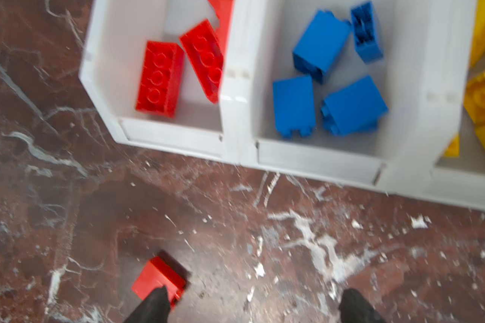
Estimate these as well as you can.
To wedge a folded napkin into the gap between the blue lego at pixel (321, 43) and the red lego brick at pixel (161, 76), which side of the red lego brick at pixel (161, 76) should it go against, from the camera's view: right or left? right
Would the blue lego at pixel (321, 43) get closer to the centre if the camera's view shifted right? yes
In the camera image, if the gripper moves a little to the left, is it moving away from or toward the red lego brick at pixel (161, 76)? toward
